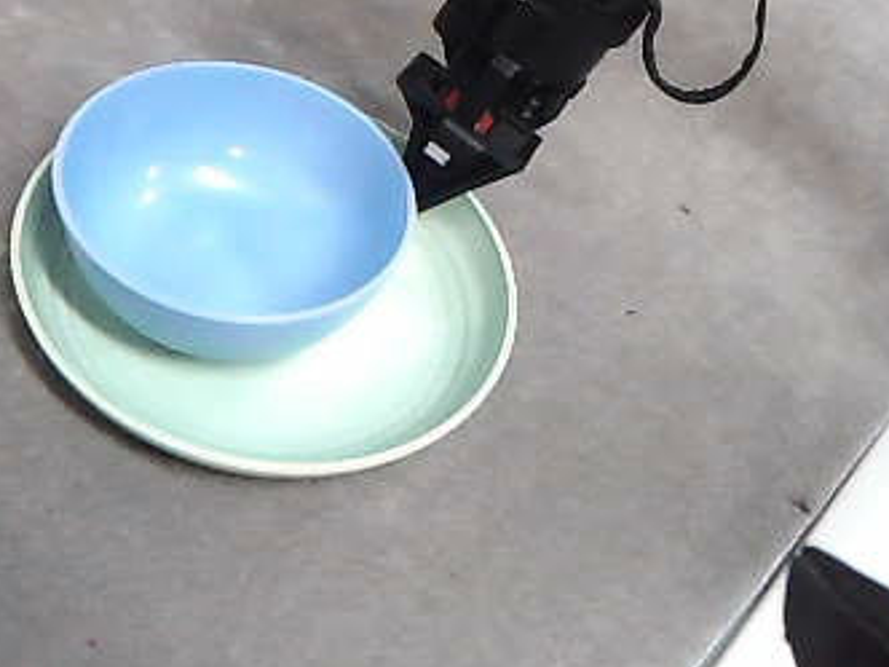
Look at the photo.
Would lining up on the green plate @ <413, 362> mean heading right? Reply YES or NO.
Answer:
YES
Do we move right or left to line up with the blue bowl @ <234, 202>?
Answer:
left
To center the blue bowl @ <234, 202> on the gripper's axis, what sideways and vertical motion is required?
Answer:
left: 46 millimetres, then down: 71 millimetres
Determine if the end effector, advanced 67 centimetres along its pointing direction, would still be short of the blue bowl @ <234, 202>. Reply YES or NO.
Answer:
NO
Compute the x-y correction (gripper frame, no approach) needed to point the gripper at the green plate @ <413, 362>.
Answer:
right: 28 millimetres, then down: 125 millimetres
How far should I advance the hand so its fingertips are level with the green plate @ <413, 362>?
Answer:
about 342 millimetres
